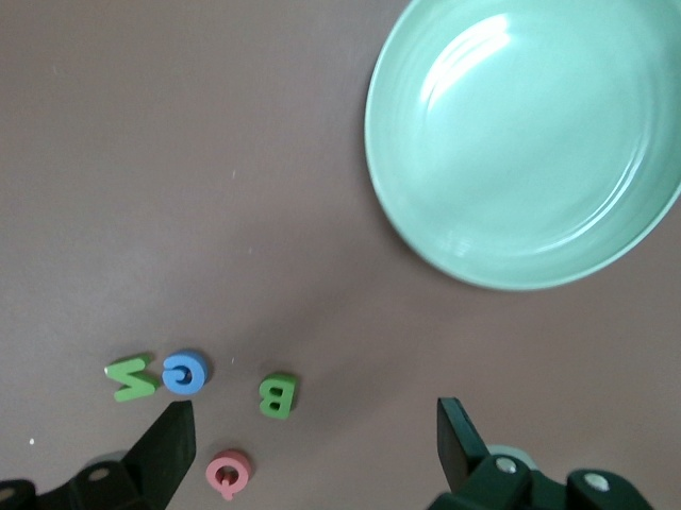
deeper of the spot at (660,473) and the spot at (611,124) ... the spot at (660,473)
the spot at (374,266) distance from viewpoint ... 28.4 cm
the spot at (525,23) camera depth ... 24.7 cm
